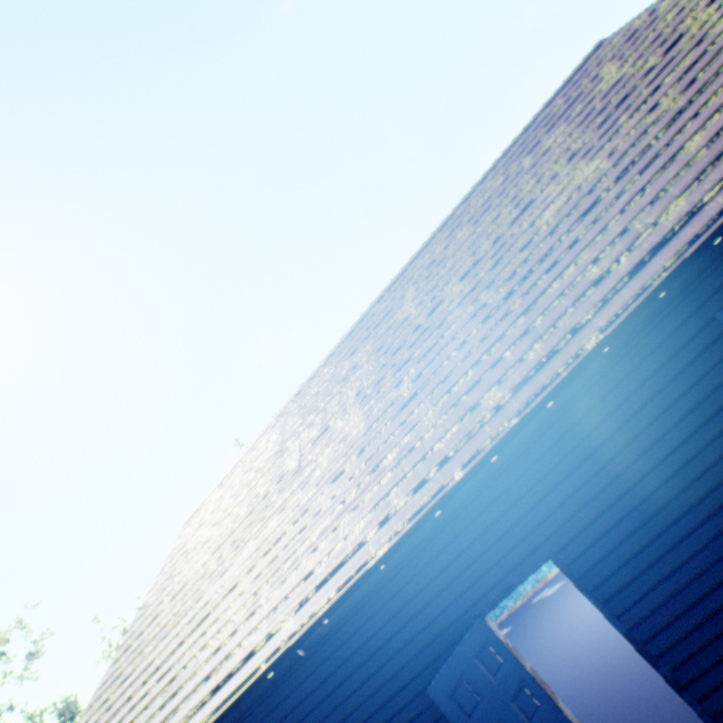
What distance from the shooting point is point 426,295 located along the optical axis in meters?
9.88

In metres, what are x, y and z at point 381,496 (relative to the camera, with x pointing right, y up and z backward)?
(0.28, -1.82, -6.98)

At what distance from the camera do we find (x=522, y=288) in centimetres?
718

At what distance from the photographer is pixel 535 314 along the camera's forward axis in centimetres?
657

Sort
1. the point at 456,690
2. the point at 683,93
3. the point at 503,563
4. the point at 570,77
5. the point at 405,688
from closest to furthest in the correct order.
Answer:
the point at 456,690, the point at 503,563, the point at 405,688, the point at 683,93, the point at 570,77

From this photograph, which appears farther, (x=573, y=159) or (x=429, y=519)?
(x=573, y=159)

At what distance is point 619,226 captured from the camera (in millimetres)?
6204

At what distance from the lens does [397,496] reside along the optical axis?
6.67m

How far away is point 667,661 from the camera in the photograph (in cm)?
523

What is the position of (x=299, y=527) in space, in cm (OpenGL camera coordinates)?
(-99, -268, -842)

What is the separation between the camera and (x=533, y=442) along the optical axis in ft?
19.1

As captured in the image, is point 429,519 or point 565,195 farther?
point 565,195

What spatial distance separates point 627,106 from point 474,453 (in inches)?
239

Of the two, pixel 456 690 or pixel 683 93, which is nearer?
pixel 456 690

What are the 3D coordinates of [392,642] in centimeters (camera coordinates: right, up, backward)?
(39, -347, -641)

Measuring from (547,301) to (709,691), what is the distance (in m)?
4.41

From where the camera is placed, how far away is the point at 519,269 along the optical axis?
24.8 feet

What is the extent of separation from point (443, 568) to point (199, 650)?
16.7 feet

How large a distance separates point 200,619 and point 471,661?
580 cm

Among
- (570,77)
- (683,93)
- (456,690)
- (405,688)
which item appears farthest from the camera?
(570,77)

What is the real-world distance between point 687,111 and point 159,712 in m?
11.9

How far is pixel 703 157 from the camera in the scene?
5.70 m

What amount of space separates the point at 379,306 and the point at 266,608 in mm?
6621
